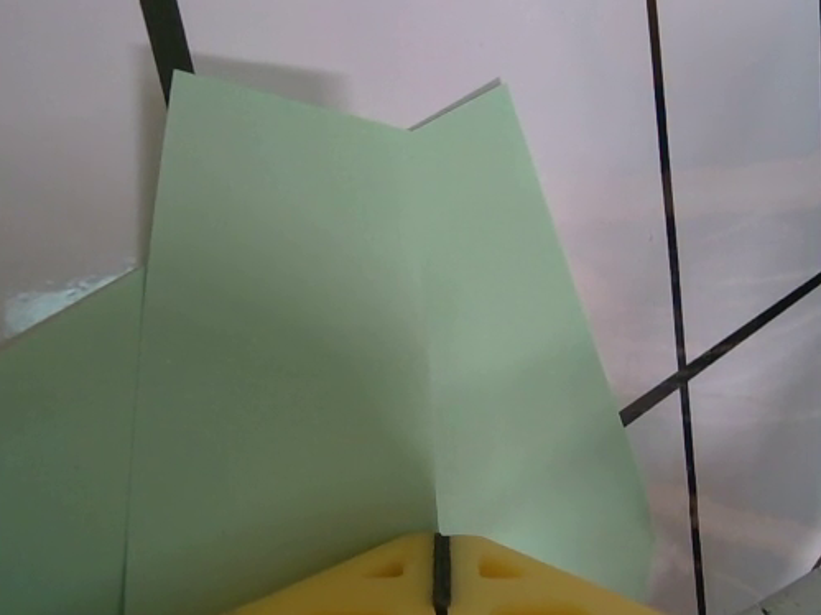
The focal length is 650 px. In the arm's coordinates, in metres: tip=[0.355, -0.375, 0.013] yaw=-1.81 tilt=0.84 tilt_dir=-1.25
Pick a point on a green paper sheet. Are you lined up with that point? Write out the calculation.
Green paper sheet: pixel (20, 441)
Going straight down, the gripper lands at: (420, 556)
Gap right in the image ≈ -0.052 m
Gap up in the image ≈ 0.026 m
Image right, in the arm's axes = (cos(yaw), sin(yaw)) = (cos(-1.81), sin(-1.81)) = (-0.237, -0.972)
Image up, in the arm's axes = (-sin(yaw), cos(yaw)) = (0.972, -0.237)
Move = gap right * image right + gap up * image up = -0.052 * (-0.237, -0.972) + 0.026 * (0.972, -0.237) = (0.038, 0.044) m
New position = tip + move = (0.355, -0.375) + (0.038, 0.044) = (0.393, -0.331) m
Distance to move = sqrt(0.038^2 + 0.044^2) = 0.058 m
Lined up (within 0.02 m)? 0.058 >= 0.02, so no
